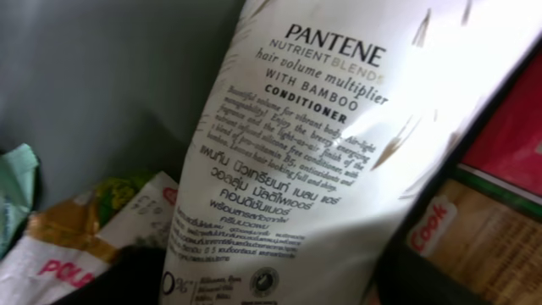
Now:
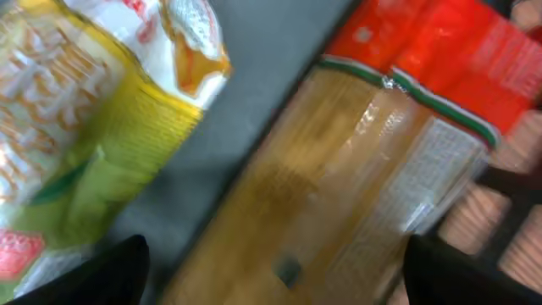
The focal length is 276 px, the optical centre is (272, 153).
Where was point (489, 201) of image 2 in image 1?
out of view
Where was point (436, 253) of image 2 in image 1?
on the gripper
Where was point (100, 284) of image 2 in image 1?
on the gripper
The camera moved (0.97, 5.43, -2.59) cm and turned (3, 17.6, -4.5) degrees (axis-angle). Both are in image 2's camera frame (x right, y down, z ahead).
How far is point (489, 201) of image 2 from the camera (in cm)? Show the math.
Match in image 1: out of view, so can't triangulate
Estimated depth: about 10.0 cm
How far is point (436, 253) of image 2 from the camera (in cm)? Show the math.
Match in image 1: it moves with the camera, so can't triangulate
Estimated depth: about 7.4 cm
